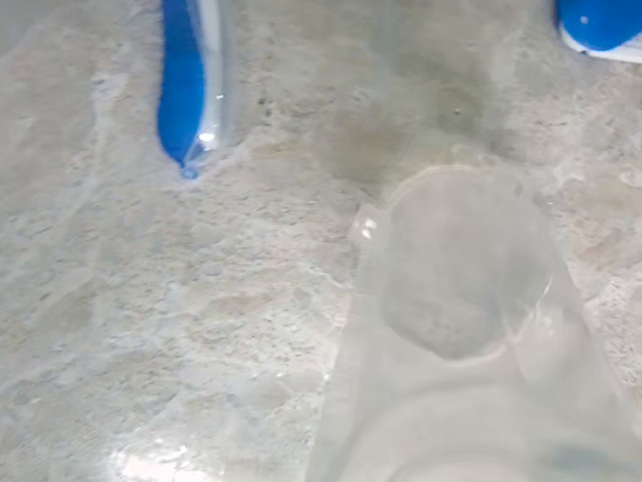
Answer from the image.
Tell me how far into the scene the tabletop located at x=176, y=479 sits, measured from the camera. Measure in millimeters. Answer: The camera is 254 millimeters from the tabletop located at x=176, y=479.
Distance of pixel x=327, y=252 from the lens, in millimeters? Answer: Around 240 millimeters.
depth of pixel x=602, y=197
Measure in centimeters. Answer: 23.3 centimeters from the camera.
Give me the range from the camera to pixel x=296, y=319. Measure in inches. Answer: 9.6 inches.
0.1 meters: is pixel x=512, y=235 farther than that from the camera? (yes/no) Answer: Yes
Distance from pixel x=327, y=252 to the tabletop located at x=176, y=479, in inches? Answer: That's roughly 4.2 inches.
